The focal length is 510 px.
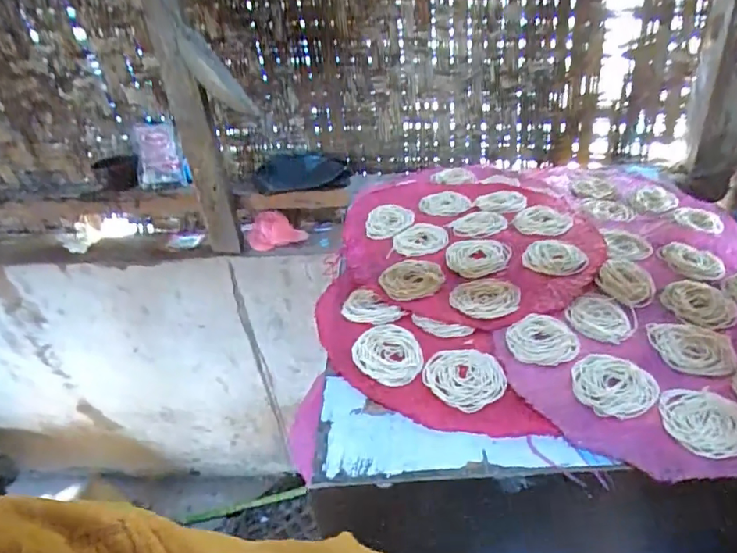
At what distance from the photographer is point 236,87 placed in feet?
3.235

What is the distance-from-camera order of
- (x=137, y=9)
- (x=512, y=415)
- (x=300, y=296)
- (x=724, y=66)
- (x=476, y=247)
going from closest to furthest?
(x=512, y=415) → (x=476, y=247) → (x=724, y=66) → (x=137, y=9) → (x=300, y=296)

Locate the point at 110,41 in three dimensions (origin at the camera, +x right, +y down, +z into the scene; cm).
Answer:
(-48.7, -44.6, 102.3)

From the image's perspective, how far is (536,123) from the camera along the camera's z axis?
104.0 centimetres

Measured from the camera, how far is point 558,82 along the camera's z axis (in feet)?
3.298

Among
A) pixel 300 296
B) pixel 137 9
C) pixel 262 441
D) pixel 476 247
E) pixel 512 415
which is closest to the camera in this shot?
pixel 512 415

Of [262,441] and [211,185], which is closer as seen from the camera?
[211,185]

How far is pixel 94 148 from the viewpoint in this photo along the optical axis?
1.155m

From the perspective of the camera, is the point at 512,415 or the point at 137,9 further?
the point at 137,9

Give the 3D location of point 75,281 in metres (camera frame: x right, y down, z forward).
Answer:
(-0.648, 0.011, 1.203)

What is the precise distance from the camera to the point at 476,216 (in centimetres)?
70.1

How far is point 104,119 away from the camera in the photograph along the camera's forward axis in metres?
1.112

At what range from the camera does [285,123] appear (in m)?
1.149

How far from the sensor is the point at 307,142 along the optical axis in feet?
3.792

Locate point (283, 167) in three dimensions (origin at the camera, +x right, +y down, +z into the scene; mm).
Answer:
(-187, -243, 1166)

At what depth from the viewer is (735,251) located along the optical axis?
603 mm

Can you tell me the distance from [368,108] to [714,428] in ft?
2.977

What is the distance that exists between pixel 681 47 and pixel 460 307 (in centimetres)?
75.8

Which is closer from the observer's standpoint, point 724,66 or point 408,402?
point 408,402

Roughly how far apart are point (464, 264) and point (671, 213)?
0.323 m

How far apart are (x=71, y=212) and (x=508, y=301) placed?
104.3 cm

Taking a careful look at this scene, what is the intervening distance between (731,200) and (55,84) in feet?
4.513

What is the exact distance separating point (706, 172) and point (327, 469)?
0.980 meters
